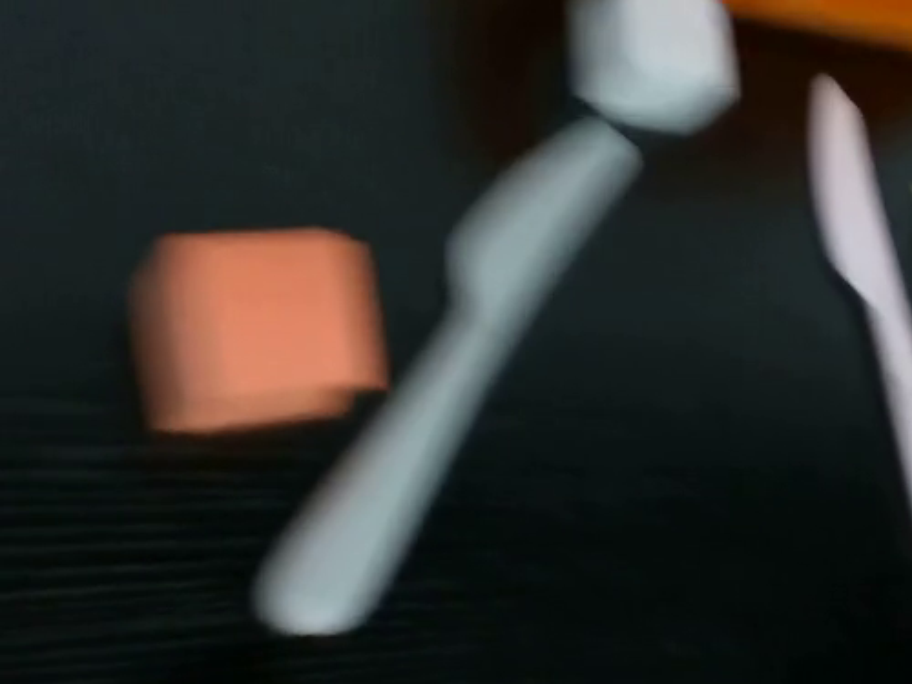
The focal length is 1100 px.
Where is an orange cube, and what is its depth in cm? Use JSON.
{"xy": [258, 323], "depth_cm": 24.5}
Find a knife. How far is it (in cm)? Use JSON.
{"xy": [845, 190], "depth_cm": 40.5}
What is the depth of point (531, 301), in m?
0.326
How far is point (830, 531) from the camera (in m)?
0.365
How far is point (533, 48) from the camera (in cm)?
34.9
